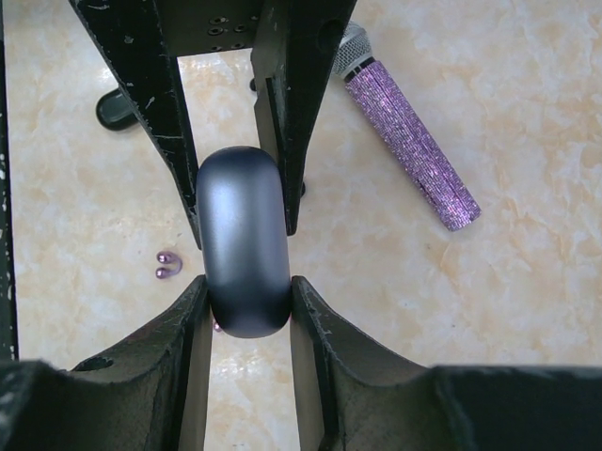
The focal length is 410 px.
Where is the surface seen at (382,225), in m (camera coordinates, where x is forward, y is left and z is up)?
(0.437, -0.084, 0.000)

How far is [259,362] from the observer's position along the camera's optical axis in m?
0.421

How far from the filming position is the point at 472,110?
0.449 meters

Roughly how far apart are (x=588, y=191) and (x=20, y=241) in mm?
606

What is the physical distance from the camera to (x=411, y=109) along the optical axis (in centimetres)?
40.8

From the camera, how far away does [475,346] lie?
442 millimetres

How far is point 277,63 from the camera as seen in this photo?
0.400 feet

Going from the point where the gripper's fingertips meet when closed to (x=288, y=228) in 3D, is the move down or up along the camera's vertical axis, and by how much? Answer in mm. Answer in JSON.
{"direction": "up", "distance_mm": 20}

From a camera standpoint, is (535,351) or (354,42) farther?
(535,351)

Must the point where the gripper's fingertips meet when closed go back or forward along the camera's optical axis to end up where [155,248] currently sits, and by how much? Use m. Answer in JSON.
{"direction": "forward", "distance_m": 0.267}

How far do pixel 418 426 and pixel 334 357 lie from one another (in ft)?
0.134

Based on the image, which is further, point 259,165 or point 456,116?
point 456,116

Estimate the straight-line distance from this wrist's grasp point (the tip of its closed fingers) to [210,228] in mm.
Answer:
35

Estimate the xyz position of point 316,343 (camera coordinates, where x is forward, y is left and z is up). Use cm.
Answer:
(8.7, -0.3, -2.5)

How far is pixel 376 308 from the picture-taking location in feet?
1.424

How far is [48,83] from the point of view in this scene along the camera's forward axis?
40.9 cm

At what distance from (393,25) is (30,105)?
1.303 feet

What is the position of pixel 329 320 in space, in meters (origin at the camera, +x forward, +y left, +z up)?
(0.100, -0.007, -0.023)

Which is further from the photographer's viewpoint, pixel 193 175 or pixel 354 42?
pixel 354 42

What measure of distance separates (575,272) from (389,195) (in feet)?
0.701

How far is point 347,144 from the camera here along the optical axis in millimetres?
436

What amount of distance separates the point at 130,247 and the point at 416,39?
14.79 inches

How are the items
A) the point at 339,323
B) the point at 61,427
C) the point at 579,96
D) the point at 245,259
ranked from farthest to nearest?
1. the point at 579,96
2. the point at 245,259
3. the point at 339,323
4. the point at 61,427

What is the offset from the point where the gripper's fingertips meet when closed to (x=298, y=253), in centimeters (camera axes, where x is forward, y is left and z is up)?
(28.0, -1.4, -0.8)

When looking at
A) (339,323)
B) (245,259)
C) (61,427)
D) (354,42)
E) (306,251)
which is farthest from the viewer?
(306,251)

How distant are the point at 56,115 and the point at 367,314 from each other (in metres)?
0.390

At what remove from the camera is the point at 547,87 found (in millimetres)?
457
